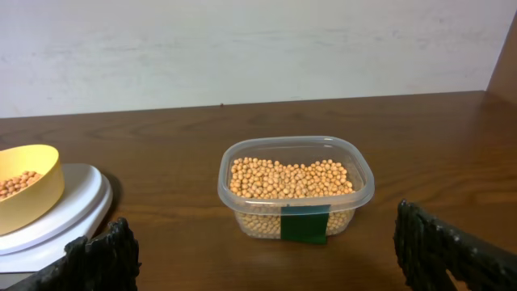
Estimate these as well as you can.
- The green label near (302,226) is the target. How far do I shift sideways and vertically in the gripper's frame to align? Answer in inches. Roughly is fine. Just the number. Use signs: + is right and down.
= (2, 4)
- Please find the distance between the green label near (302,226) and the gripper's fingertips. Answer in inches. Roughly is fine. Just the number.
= 7
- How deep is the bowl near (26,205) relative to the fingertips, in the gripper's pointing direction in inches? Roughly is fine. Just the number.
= 5
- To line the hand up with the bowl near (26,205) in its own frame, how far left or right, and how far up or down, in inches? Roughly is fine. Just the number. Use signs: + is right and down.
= (-9, 4)
